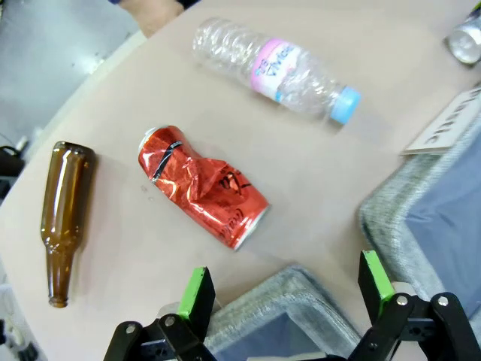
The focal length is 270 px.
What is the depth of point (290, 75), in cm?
21.4
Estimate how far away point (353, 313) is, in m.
0.23
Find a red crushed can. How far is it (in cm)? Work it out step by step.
Position in the image: (201, 186)
Edges: (180, 207), (218, 159)
Span in the image = √((218 - 180)² + (207 - 159)²) = 61 px
Actual span ≈ 5.2 cm
Depth = focal length · actual span / span in the image = 270 · 5.2 / 61 = 23.0 cm
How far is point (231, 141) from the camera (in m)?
0.26
